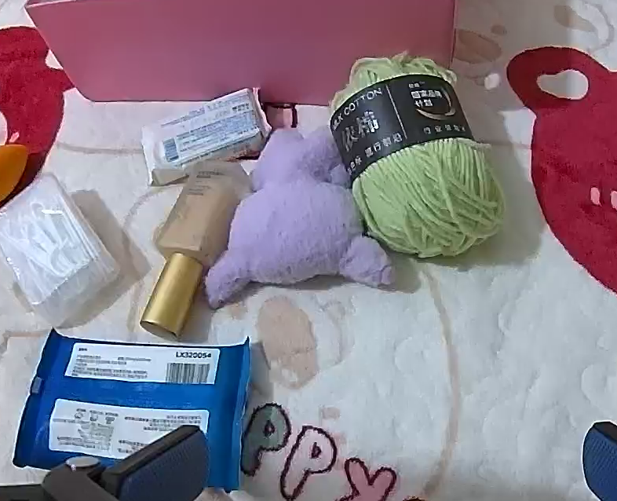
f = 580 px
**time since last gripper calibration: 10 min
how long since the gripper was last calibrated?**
10 min

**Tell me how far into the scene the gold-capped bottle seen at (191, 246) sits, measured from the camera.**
Roughly 34.1 centimetres.

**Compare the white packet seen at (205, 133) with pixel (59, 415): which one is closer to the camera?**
Pixel (59, 415) is in front.

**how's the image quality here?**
Evenly lit, a bit soft

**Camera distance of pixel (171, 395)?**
Looks like 30.4 centimetres.

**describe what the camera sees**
A purple plush, a ball of green yarn, a gold-capped bottle, a clear plastic box and blue and white packets lie on a patterned pale blanket in front of a pink box.

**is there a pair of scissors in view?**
No, there are no scissors in view.

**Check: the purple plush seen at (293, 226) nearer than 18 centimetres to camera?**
no

